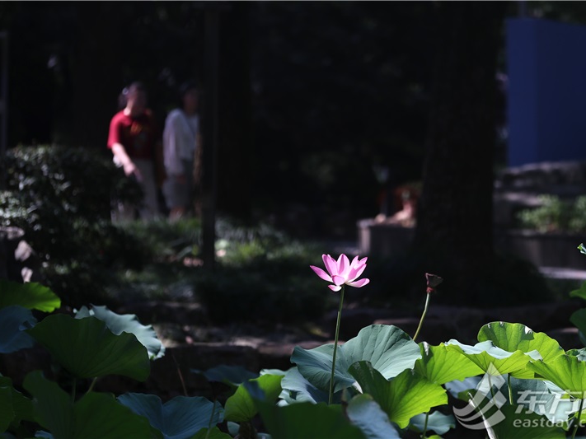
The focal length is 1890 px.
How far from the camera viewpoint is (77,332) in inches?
149

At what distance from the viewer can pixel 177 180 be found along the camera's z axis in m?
20.8

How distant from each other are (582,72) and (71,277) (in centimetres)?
2566

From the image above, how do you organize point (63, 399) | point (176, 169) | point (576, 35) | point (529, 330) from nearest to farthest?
point (63, 399) → point (529, 330) → point (176, 169) → point (576, 35)

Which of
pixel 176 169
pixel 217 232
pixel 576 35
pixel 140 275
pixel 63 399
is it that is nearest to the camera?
pixel 63 399

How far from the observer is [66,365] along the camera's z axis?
384 cm

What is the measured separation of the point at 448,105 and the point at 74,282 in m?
4.14

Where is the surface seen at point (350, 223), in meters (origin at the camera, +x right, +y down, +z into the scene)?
(1.24, 0.09, 40.53)

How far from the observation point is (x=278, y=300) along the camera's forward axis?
37.7 feet

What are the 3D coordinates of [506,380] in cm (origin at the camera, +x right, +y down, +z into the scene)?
(46, 35, 408)

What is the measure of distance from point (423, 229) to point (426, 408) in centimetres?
1005

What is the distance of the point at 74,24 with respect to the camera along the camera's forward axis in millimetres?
35786

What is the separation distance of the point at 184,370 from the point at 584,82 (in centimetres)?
2744

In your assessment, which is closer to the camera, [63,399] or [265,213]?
[63,399]

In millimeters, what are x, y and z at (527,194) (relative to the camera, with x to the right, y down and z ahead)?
(3422, -360, 27512)

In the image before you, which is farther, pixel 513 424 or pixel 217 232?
pixel 217 232

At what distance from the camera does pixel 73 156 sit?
1220 cm

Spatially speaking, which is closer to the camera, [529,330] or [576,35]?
[529,330]

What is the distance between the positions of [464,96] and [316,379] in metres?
9.76

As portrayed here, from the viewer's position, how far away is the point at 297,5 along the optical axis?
41969 mm

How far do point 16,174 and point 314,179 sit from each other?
104 ft

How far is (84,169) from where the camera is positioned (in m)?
12.2

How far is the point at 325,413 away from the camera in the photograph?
256 centimetres
